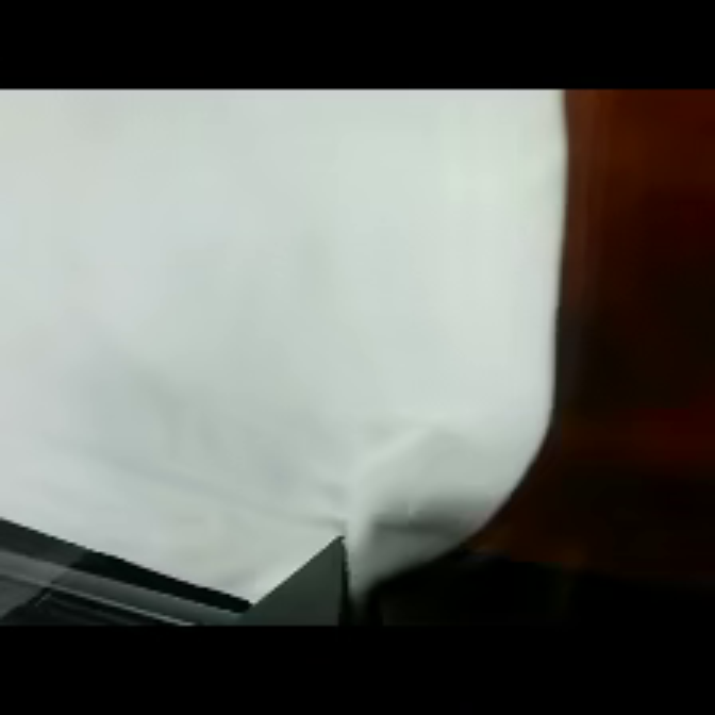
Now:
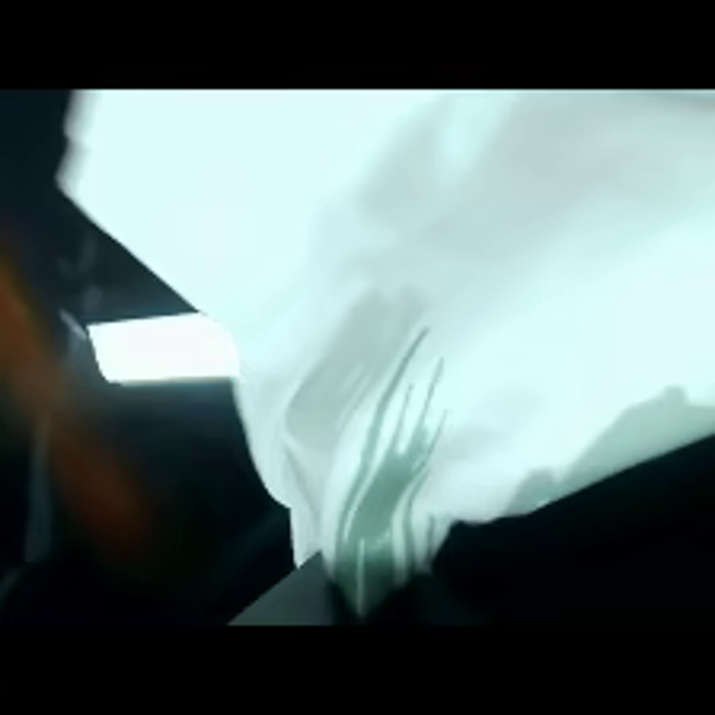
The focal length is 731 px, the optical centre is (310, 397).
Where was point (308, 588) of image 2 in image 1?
on the gripper
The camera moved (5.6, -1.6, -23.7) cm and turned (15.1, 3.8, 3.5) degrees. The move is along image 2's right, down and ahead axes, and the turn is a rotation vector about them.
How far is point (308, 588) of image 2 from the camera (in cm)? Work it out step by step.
Same point in image 1: it moves with the camera, so can't triangulate
Depth by eye ≈ 13.0 cm
